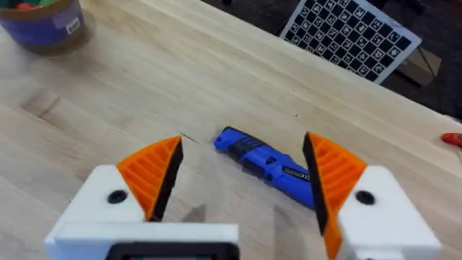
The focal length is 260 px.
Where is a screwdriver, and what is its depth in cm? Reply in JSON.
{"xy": [263, 164], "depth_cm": 39.2}
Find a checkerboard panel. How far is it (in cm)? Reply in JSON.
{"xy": [346, 36], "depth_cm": 140.9}
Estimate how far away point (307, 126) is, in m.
0.483
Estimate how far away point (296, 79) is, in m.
0.535
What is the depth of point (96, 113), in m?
0.431
